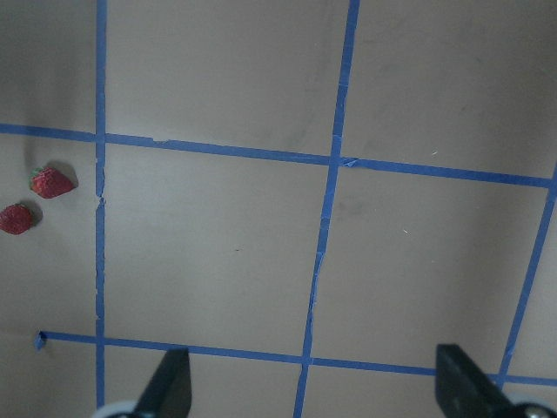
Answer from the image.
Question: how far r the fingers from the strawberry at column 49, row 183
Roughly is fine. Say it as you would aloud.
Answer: thirty-five centimetres

